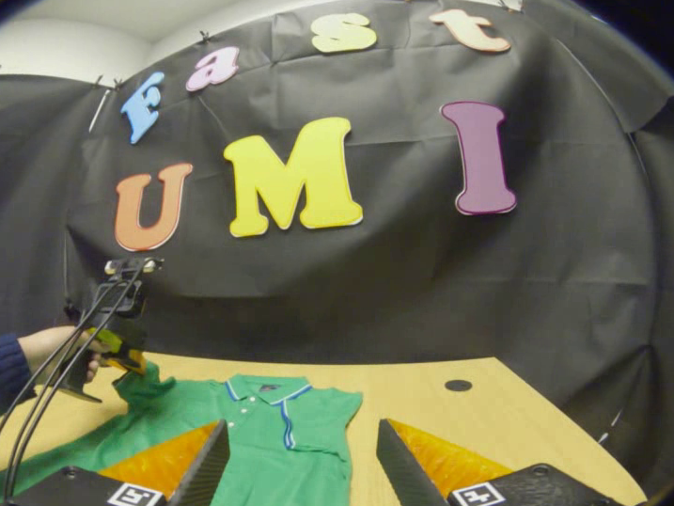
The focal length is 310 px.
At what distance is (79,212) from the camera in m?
0.814

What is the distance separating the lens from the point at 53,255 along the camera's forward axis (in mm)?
736

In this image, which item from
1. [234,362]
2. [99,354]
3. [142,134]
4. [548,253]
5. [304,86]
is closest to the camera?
[99,354]

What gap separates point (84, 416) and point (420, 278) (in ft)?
2.502

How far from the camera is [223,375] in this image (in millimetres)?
565

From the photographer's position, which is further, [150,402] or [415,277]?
[415,277]

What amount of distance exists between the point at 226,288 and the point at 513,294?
27.41 inches

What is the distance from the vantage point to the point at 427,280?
0.641 meters

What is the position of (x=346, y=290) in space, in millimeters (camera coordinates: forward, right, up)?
(677, 22, -95)

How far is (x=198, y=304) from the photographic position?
0.741m

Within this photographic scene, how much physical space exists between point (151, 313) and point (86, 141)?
958 mm

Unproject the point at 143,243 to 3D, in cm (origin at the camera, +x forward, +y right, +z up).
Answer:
(78.2, -58.2, 5.4)

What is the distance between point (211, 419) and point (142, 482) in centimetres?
40.7

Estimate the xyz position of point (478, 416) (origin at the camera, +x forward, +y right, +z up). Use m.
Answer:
(0.373, 0.235, -0.279)

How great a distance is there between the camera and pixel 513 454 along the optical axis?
0.841 feet

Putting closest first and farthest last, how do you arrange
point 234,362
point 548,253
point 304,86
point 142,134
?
1. point 548,253
2. point 234,362
3. point 304,86
4. point 142,134

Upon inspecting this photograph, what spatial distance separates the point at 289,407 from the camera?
0.430 metres

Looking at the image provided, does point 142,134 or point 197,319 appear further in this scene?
point 142,134

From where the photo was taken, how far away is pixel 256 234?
2.384 ft

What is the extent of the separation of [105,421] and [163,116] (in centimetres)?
106.6

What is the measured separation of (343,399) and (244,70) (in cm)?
107.1

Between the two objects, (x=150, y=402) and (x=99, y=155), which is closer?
(x=150, y=402)

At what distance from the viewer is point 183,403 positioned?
1.364 feet
